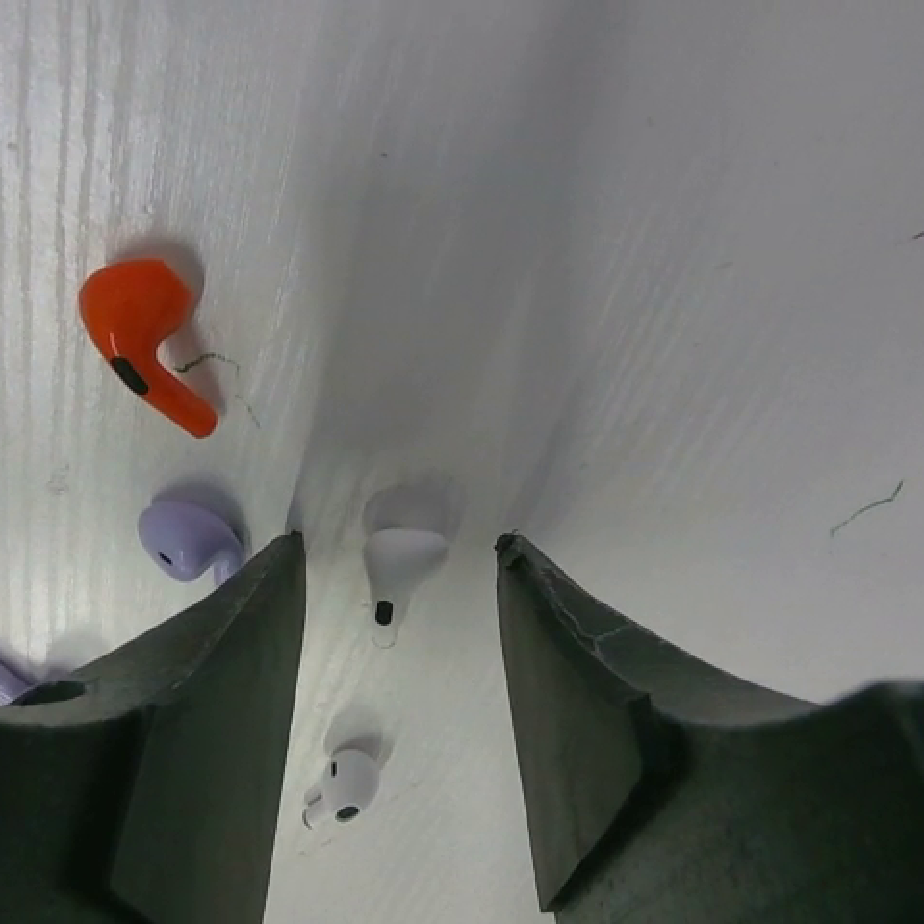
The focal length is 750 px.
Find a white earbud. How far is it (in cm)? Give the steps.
Position in the image: (347, 788)
Edges: (319, 780), (365, 807)
Span in pixels = √((365 - 319)² + (807 - 780)²) = 53 px
Real span ≈ 1.3 cm
Depth = focal length × real span / span in pixels = 750 × 1.3 / 53 = 18.4 cm
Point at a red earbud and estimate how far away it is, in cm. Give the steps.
Position in the image: (133, 303)
Edges: (127, 260), (158, 409)
Span in pixels = √((158 - 127)² + (409 - 260)²) = 152 px
Real span ≈ 2.3 cm
Depth = focal length × real span / span in pixels = 750 × 2.3 / 152 = 11.3 cm
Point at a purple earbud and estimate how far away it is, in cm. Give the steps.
Position in the image: (189, 539)
Edges: (162, 568), (217, 514)
Span in pixels = √((217 - 162)² + (568 - 514)²) = 77 px
Real span ≈ 1.4 cm
Depth = focal length × real span / span in pixels = 750 × 1.4 / 77 = 13.6 cm
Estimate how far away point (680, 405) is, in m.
0.138
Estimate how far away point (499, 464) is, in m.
0.143
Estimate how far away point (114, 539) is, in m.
0.147
